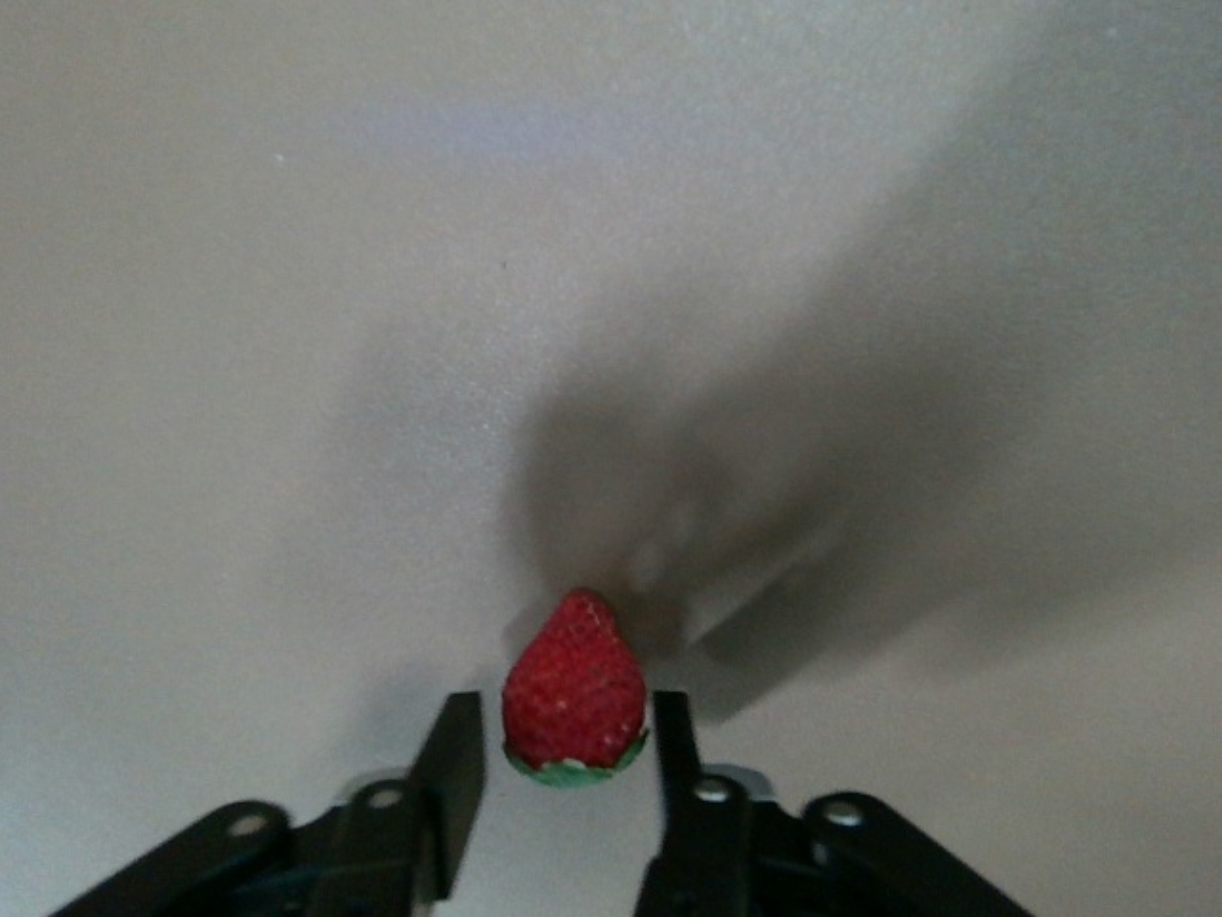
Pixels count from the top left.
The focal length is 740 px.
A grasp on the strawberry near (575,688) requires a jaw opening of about 0.026m.
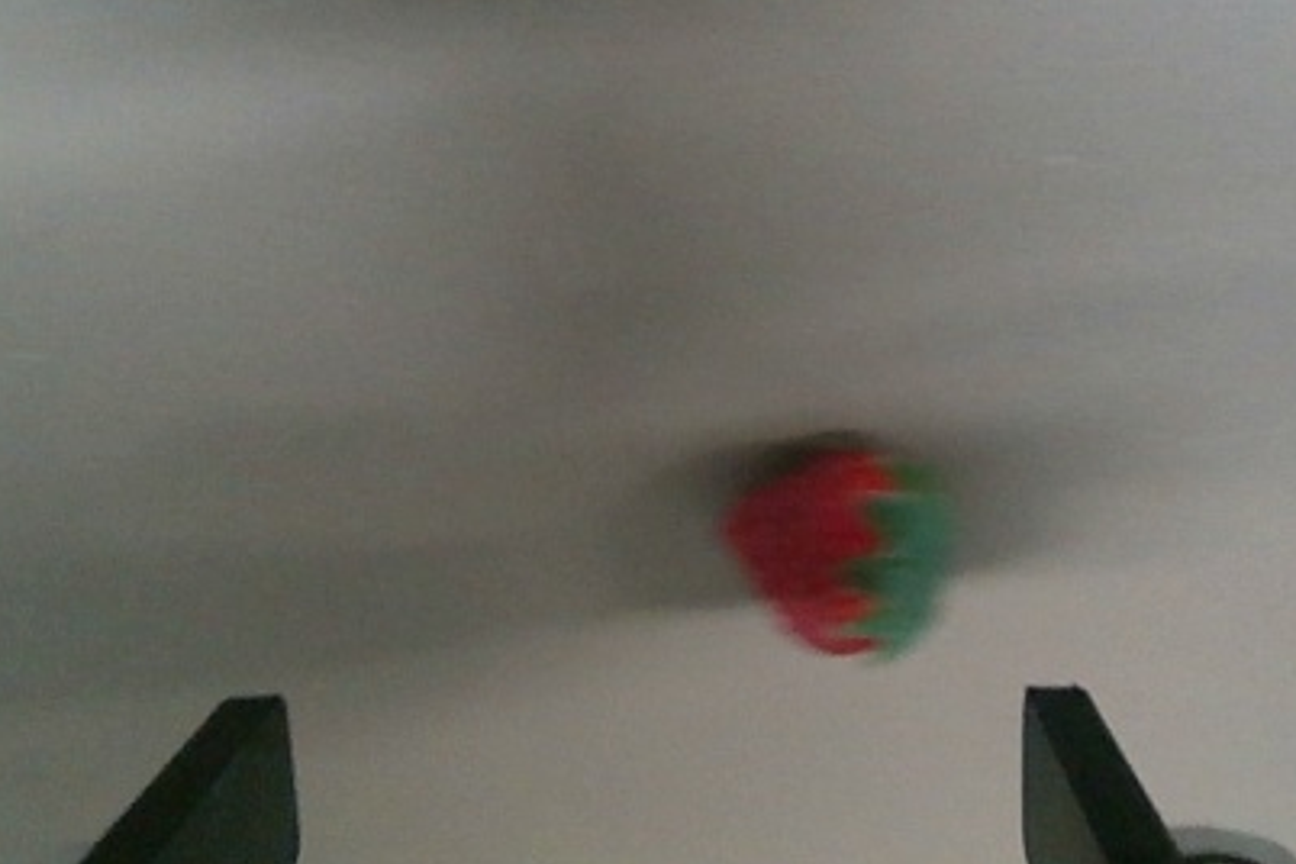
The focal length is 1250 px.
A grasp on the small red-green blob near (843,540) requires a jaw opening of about 0.032m.
